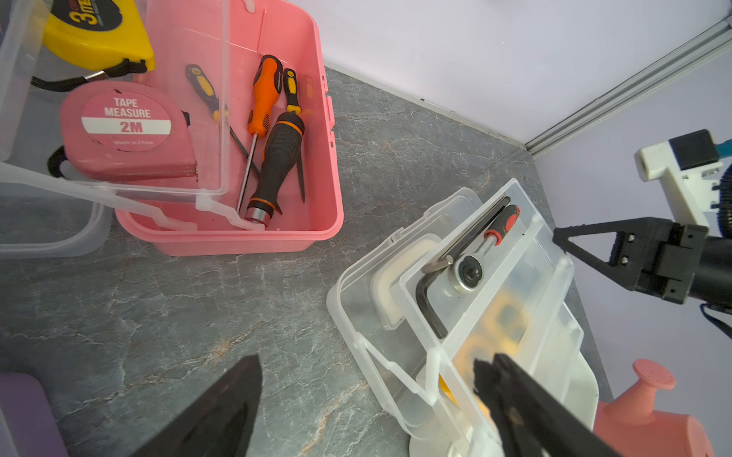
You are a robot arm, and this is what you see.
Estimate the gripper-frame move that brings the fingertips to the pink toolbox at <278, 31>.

In the end effector's own frame, reaching the pink toolbox at <278, 31> takes a move of 0.112 m left, 0.146 m up and 0.322 m forward.

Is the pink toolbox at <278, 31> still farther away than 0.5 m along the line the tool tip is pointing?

no

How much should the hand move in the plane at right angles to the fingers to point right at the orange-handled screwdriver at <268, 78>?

0.117 m left and 0.096 m up should do it.

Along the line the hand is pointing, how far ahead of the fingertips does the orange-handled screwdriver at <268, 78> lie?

0.276 m from the fingertips.

